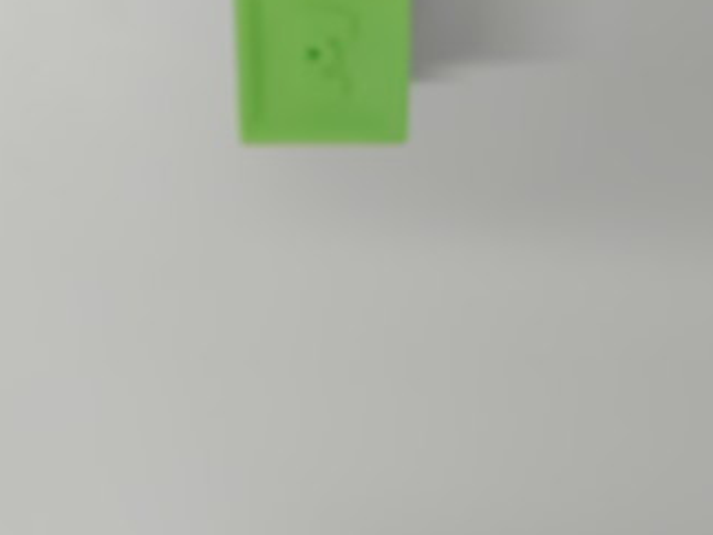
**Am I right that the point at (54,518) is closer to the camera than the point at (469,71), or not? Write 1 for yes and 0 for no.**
0

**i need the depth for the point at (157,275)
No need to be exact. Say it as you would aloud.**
Four hundred eighty-three millimetres.

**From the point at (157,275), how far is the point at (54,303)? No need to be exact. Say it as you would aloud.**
Forty-eight millimetres.

